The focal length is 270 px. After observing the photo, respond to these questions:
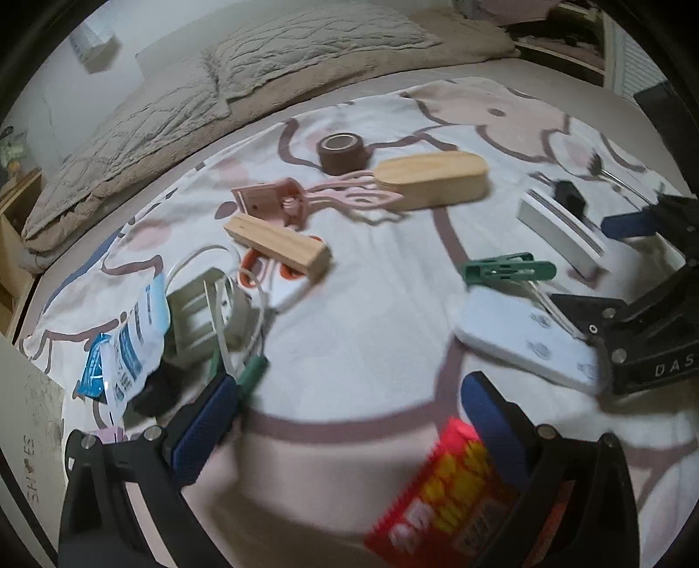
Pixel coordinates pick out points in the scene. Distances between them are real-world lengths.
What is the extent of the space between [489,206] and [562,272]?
6.9 cm

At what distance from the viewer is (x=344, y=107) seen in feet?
0.81

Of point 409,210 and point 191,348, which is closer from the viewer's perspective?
point 191,348

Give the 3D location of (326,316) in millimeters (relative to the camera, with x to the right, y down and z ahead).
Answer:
(-11, 9, 137)

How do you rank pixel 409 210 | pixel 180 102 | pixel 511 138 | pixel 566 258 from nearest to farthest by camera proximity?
pixel 566 258 → pixel 409 210 → pixel 511 138 → pixel 180 102

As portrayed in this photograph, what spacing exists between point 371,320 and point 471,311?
0.157 ft

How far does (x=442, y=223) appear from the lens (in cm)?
15.9

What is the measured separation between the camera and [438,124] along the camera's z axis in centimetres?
24.8

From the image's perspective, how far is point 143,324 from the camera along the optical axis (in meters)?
0.12

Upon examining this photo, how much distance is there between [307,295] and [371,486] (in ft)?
0.33

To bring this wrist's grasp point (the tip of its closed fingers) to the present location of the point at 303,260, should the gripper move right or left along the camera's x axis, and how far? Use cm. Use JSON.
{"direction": "left", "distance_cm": 2.3}

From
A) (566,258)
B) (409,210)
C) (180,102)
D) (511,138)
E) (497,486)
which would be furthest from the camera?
(180,102)

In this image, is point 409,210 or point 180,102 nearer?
point 409,210

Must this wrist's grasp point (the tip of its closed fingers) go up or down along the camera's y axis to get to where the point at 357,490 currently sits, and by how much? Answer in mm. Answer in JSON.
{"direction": "down", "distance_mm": 40}

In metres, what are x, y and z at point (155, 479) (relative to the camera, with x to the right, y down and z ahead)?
(-0.049, 0.046, 0.044)

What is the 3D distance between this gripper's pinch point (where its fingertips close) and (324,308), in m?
0.03

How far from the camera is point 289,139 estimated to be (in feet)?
0.78

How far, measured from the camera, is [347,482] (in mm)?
89

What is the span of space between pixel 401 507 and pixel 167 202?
0.31m

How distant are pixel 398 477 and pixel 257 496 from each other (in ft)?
0.20

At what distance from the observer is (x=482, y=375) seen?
94mm

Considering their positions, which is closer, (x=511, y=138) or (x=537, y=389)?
(x=537, y=389)

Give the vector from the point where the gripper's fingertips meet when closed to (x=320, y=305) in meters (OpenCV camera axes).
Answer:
(-0.014, -0.032, 0.011)

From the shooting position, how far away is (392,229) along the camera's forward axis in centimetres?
16.1

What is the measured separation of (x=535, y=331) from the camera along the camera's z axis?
10.1cm

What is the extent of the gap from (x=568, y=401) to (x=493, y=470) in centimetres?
4.4

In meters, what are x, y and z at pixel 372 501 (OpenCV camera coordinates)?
(0.010, 0.079, 0.083)
